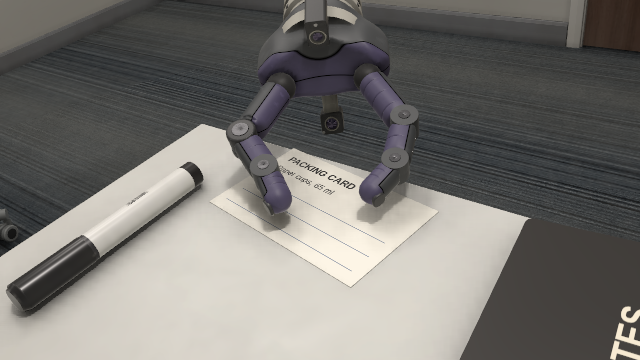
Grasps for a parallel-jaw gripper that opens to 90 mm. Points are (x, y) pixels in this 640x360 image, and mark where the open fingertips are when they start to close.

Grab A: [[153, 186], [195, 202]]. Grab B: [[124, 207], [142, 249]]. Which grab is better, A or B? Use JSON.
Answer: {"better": "B", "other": "off_balance"}

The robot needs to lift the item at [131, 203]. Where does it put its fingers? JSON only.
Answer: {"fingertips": [[87, 226], [141, 256]]}

